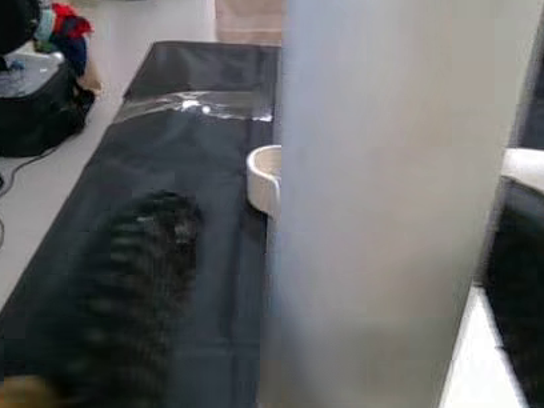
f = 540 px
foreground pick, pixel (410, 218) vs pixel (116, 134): pixel (410, 218)
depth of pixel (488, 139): 3 in
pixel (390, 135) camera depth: 3 in
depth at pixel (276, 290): 3 in
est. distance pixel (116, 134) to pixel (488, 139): 19 in
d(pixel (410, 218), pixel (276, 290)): 1 in
